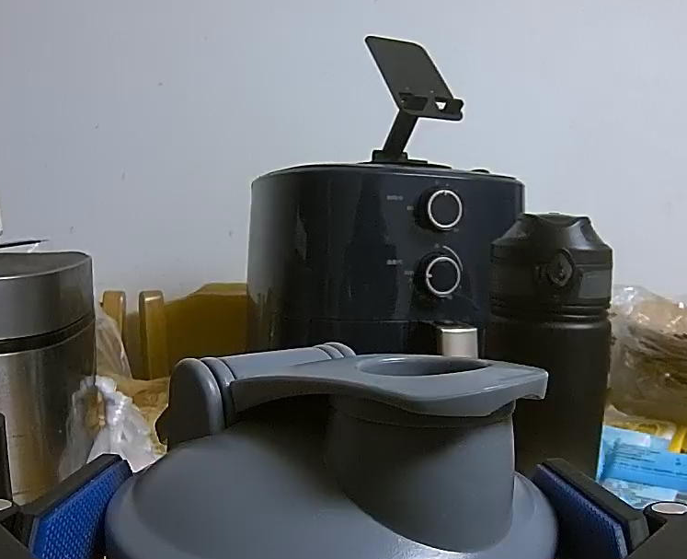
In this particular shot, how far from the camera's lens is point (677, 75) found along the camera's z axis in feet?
3.962

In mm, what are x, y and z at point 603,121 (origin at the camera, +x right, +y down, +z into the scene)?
(470, -289, 1157)

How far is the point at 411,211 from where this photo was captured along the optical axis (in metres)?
0.569

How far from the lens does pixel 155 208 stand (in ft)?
3.083

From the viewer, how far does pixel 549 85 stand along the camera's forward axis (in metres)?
1.118

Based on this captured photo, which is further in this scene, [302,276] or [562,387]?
[302,276]

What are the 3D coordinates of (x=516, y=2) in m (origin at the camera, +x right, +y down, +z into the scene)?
(0.298, -0.479, 1.090)

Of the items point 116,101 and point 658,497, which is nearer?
point 658,497

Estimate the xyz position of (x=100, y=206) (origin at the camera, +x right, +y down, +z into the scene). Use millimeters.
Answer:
(-339, -104, 916)

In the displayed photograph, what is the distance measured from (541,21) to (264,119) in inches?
20.66

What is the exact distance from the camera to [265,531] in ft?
0.310

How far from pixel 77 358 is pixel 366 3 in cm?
73.9

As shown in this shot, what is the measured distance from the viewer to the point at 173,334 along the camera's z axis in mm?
881

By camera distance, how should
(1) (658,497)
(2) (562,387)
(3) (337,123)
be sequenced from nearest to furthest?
(2) (562,387)
(1) (658,497)
(3) (337,123)

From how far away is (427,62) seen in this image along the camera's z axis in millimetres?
650

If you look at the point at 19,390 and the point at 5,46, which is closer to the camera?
the point at 19,390

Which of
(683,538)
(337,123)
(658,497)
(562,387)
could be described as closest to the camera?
(683,538)

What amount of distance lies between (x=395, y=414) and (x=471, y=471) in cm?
1.5

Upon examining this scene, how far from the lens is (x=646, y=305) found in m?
0.716

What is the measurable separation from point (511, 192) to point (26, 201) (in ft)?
2.135

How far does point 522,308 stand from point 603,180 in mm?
911

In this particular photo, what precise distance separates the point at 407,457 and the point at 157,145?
0.905 m

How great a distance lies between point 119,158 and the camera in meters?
0.919
